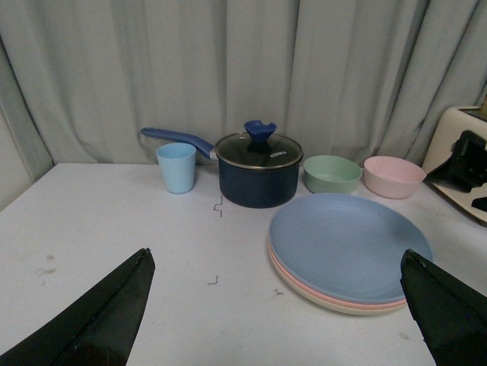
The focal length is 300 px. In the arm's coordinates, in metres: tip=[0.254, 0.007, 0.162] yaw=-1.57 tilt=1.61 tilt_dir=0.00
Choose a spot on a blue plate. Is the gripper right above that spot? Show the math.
Blue plate: pixel (346, 244)
Going straight down, the gripper lands: below the image
Gap right in the image: about 0.163 m
Gap up in the image: about 0.297 m
Image right, in the arm's axes = (cos(yaw), sin(yaw)) = (cos(-1.57), sin(-1.57)) = (0.001, -1.000)
Image up, in the arm's axes = (-sin(yaw), cos(yaw)) = (1.000, 0.001)
Move = gap right * image right + gap up * image up = 0.163 * (0.001, -1.000) + 0.297 * (1.000, 0.001) = (0.297, -0.163) m
Goal = tip + move = (0.254, 0.007) + (0.297, -0.163) = (0.551, -0.156) m
Distance to move = sqrt(0.297^2 + (-0.163)^2) = 0.339 m
Lined up (within 0.02 m)? 0.339 >= 0.02, so no
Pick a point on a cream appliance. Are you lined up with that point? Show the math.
Cream appliance: pixel (456, 146)
Going straight down, the gripper lands: below the image
Gap right in the image: about 0.266 m
Gap up in the image: about 0.280 m
Image right, in the arm's axes = (cos(yaw), sin(yaw)) = (cos(-1.57), sin(-1.57)) = (0.001, -1.000)
Image up, in the arm's axes = (-sin(yaw), cos(yaw)) = (1.000, 0.001)
Move = gap right * image right + gap up * image up = 0.266 * (0.001, -1.000) + 0.280 * (1.000, 0.001) = (0.280, -0.266) m
Goal = tip + move = (0.254, 0.007) + (0.280, -0.266) = (0.534, -0.259) m
Distance to move = sqrt(0.280^2 + (-0.266)^2) = 0.386 m
Lined up (within 0.02 m)? 0.386 >= 0.02, so no
